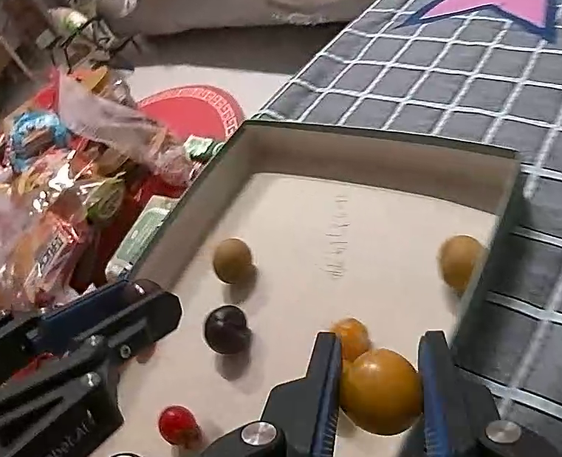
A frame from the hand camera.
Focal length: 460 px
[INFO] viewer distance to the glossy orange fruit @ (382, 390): 0.09 m.
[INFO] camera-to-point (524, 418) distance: 0.16 m.
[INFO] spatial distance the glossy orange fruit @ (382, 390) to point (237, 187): 0.27 m.
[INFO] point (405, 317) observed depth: 0.22 m.
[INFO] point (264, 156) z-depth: 0.35 m.
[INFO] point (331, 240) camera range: 0.27 m.
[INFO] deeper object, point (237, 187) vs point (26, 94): Point (26, 94).
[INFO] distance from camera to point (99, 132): 0.64 m.
